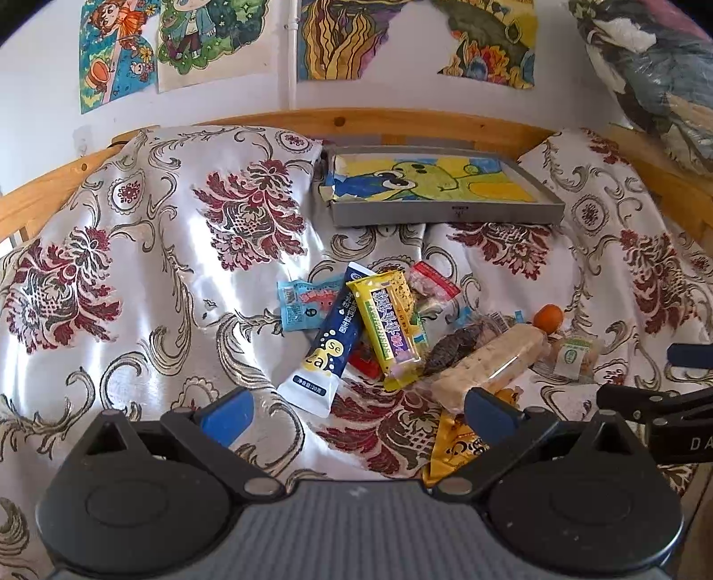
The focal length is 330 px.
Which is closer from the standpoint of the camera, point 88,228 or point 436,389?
point 436,389

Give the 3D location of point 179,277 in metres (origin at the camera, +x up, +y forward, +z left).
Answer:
(0.030, 0.273, 0.167)

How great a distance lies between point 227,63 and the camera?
1.646ft

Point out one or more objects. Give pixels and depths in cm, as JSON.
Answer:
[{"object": "yellow bar", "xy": [388, 326], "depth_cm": 30.3}, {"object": "long pale rice bar", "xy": [490, 362], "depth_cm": 26.0}, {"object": "grey tray", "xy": [446, 214], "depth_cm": 41.8}, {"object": "wooden rail", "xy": [357, 123], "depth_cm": 55.6}, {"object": "dark blue tube packet", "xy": [330, 348], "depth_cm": 28.1}]

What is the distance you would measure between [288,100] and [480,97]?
0.41 metres

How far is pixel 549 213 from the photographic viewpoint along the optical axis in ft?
1.38

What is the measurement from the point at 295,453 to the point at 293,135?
19.60 inches

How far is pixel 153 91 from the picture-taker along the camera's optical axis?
502 mm

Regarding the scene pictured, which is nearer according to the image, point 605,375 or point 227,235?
point 605,375

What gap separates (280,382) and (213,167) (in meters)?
0.31

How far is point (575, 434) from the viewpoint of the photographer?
2.94 inches

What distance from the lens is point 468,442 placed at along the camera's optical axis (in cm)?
21.1

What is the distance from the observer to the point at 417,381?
295 mm

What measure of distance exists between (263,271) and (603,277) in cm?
44.1

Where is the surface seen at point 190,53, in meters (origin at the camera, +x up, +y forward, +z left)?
(0.540, 0.469, 0.358)

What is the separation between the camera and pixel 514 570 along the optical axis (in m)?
0.04

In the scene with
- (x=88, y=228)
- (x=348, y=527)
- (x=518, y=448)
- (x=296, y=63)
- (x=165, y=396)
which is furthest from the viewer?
(x=296, y=63)

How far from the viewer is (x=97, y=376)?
0.632ft
